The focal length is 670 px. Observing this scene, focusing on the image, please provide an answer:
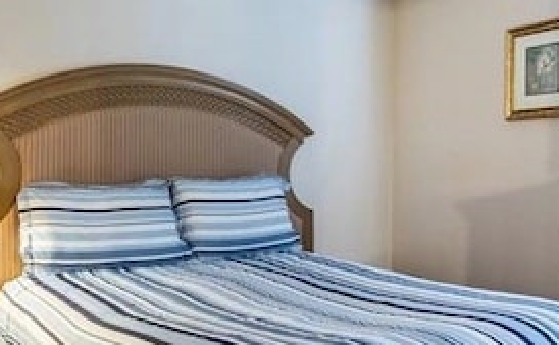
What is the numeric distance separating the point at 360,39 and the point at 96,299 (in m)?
2.45

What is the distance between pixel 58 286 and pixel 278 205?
46.5 inches

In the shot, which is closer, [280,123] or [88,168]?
[88,168]

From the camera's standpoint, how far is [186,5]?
3403 millimetres

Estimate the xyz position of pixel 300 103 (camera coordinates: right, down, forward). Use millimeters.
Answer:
(125, -377, 3804)

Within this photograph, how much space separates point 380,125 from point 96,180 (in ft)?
5.96

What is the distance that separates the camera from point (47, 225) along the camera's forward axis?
8.70 feet

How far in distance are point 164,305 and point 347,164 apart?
6.92 feet

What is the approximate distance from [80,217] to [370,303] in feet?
4.19

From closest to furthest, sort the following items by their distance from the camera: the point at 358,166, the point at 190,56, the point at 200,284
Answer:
the point at 200,284
the point at 190,56
the point at 358,166

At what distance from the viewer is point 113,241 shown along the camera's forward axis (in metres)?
2.71

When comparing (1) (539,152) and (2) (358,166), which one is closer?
(1) (539,152)

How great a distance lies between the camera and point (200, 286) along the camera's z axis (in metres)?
2.35

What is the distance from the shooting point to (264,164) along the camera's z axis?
3.60 meters

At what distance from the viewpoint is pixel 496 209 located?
137 inches

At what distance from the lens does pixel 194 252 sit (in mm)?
2913

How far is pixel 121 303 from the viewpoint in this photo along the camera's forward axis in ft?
7.00

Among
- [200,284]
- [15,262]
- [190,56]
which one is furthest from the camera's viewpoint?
[190,56]

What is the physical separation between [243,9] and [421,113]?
3.93 ft

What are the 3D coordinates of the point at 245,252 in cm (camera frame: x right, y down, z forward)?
(-15, 37, 303)

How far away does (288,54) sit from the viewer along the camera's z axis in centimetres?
375

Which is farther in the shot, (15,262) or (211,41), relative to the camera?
(211,41)

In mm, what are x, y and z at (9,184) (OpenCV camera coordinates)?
(-1122, 60, 2861)
